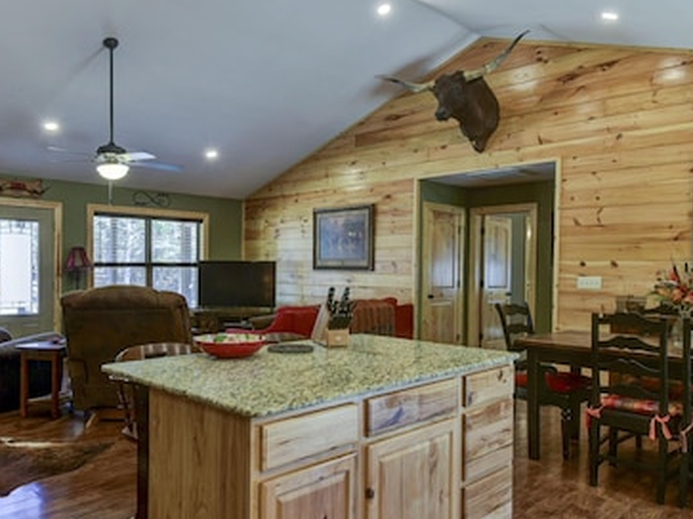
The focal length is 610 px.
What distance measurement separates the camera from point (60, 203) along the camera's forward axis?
24.9ft

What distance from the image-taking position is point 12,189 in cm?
717

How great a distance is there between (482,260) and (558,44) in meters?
3.11

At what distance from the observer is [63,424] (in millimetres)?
4650

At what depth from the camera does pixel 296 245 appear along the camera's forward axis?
28.4ft

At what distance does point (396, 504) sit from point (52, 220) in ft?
22.2

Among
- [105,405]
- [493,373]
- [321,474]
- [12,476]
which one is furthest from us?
[105,405]

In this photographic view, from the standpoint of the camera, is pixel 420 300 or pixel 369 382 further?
pixel 420 300

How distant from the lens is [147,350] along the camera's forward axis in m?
2.78

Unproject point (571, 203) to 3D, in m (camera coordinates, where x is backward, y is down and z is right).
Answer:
(-5.94, -0.52, 2.12)

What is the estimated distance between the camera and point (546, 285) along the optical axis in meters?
7.94

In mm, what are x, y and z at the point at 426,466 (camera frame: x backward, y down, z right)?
(-2256, 771, 293)

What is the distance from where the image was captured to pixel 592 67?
582 cm

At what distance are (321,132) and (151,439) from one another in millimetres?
6328

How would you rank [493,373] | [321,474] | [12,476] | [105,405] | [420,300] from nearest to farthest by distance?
[321,474] < [493,373] < [12,476] < [105,405] < [420,300]

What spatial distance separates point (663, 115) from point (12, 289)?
718 centimetres

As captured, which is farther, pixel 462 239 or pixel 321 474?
pixel 462 239

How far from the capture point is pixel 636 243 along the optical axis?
5.52 meters

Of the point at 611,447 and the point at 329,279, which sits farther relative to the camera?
the point at 329,279

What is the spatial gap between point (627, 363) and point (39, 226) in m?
6.77

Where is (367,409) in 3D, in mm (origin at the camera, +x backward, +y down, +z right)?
(-2006, 498, 66)

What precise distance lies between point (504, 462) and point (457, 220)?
555cm

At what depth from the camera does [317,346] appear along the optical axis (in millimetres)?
2795
